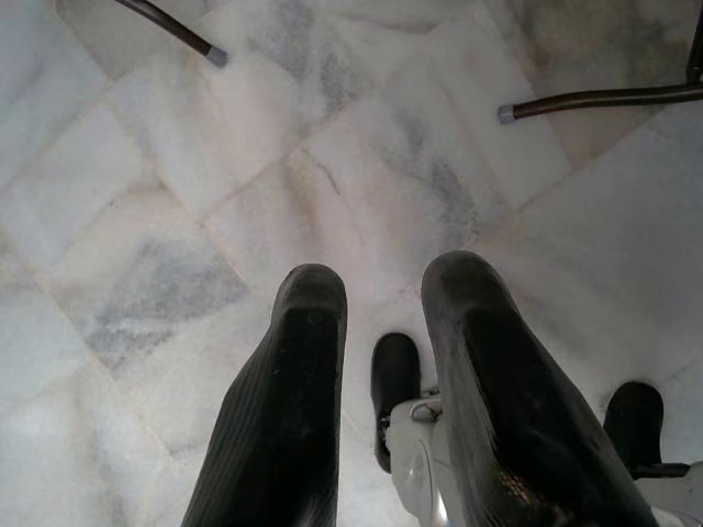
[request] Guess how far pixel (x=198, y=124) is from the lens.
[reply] around 0.707 metres
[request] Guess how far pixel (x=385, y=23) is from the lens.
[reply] around 0.708 metres
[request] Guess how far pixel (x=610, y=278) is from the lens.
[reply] around 0.654 metres
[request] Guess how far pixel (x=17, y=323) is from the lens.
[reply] around 0.698 metres
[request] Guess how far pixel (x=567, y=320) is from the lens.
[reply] around 0.653 metres
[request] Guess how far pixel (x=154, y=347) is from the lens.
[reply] around 0.682 metres
